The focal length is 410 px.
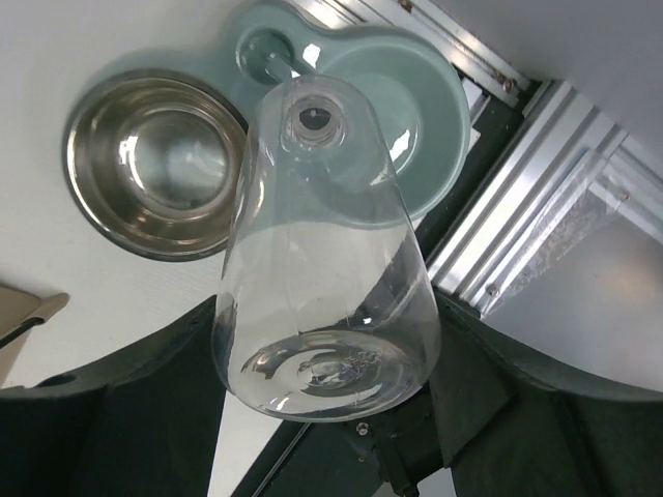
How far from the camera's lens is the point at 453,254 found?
15.47 inches

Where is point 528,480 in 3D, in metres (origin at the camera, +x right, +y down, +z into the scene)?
(0.034, 0.040, 0.070)

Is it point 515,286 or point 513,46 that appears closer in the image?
point 513,46

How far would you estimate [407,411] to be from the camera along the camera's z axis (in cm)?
32.9

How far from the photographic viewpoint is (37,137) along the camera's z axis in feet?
0.989

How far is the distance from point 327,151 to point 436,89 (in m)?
0.175

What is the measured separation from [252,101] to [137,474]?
0.238 meters

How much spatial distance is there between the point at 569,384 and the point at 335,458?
18.42 inches

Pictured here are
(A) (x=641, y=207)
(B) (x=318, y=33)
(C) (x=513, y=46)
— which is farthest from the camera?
(A) (x=641, y=207)

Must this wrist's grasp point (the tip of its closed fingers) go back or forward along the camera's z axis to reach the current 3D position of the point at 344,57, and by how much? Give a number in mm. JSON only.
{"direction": "forward", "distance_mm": 118}

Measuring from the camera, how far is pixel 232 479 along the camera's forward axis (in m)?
0.470

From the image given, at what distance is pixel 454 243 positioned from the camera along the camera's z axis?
0.389 meters

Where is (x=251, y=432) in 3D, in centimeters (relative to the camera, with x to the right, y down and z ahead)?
(-9.0, 19.7, 44.3)

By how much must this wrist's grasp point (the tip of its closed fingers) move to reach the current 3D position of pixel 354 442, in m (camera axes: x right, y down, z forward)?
(0.027, 0.198, 0.311)

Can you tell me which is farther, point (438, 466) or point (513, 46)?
point (513, 46)

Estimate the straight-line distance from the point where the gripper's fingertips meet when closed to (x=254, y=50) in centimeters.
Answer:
18.9

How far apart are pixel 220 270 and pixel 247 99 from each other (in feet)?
0.520

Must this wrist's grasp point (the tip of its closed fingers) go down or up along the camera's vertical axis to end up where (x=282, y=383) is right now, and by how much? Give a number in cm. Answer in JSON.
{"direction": "down", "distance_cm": 1.9}

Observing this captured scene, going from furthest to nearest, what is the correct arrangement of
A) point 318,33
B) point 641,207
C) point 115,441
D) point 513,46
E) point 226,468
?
1. point 226,468
2. point 641,207
3. point 513,46
4. point 318,33
5. point 115,441

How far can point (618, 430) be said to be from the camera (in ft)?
0.160

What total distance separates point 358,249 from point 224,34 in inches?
7.74

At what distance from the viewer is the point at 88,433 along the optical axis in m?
0.056

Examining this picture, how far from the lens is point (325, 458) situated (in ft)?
1.564

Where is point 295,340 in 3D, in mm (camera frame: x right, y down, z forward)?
(-10, 23, 107)

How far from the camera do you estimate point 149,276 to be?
1.170 ft

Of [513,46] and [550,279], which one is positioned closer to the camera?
[513,46]

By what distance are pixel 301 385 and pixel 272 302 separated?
2.7cm
